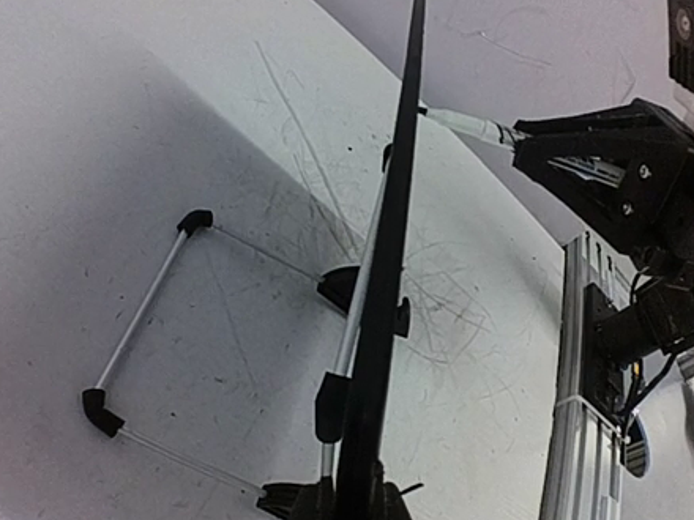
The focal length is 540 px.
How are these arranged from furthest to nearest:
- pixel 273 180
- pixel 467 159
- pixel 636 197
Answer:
pixel 467 159 → pixel 273 180 → pixel 636 197

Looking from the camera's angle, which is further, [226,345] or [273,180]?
[273,180]

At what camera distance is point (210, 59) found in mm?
435

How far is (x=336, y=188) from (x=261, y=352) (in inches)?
7.10

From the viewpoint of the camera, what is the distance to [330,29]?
61.1 cm

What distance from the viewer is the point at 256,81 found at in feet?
1.50

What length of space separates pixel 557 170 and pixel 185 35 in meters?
0.34

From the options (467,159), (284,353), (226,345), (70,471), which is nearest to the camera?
(70,471)

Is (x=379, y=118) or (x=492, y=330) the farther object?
(x=379, y=118)

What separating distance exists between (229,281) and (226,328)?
0.03 m

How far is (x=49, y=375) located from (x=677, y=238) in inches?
12.22

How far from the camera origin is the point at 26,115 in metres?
0.29

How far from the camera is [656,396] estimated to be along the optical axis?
0.66 m

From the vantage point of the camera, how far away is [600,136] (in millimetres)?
230

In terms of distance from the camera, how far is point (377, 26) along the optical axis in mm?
648

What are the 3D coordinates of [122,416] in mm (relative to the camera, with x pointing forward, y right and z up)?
(244, -111, -79)

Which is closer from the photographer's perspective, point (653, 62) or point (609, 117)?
point (609, 117)

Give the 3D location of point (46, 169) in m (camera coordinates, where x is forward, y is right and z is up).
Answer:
(0.284, -0.180, 0.052)

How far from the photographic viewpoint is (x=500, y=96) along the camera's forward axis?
645 millimetres

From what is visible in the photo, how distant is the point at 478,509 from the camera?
0.36 metres

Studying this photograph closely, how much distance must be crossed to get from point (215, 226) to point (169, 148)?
67 mm

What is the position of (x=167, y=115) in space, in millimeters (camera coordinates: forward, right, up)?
(368, -131, 104)

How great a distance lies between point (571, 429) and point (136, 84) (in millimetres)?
482
